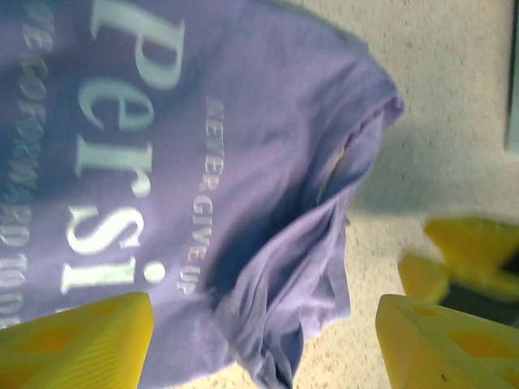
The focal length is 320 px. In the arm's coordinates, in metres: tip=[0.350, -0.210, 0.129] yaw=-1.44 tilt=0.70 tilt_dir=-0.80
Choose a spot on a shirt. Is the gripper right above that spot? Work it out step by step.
Shirt: pixel (203, 162)
Going straight down, the gripper lands at: (170, 248)
Gap right in the image ≈ 0.016 m
Gap up in the image ≈ 0.045 m
Image right, in the arm's axes = (cos(yaw), sin(yaw)) = (cos(-1.44), sin(-1.44)) = (0.130, -0.991)
Image up, in the arm's axes = (-sin(yaw), cos(yaw)) = (0.991, 0.130)
Move = gap right × image right + gap up × image up = 0.016 × (0.130, -0.991) + 0.045 × (0.991, 0.130) = (0.047, -0.010) m
New position = tip + move = (0.350, -0.210) + (0.047, -0.010) = (0.397, -0.220) m
Length of the move = √(0.047² + (-0.010)²) = 0.048 m
Lined up (within 0.02 m)? 0.048 ≥ 0.02, so no
